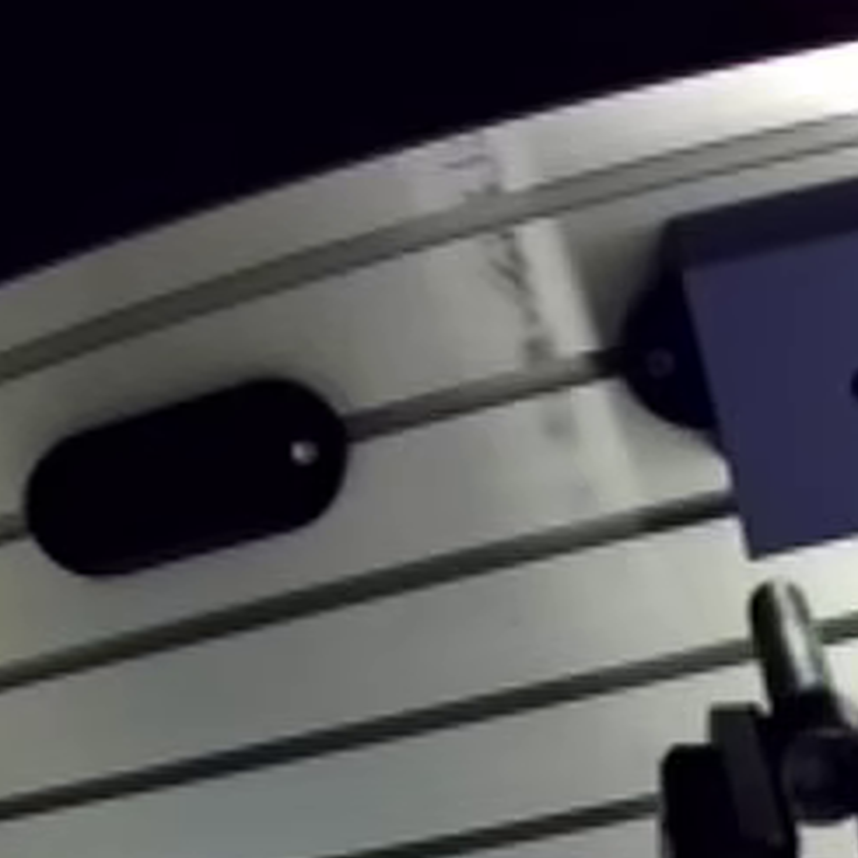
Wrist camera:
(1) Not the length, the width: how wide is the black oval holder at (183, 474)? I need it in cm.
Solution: 4.6
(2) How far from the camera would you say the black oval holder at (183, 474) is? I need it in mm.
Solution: 378
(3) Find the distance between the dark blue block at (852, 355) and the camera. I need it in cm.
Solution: 30.2
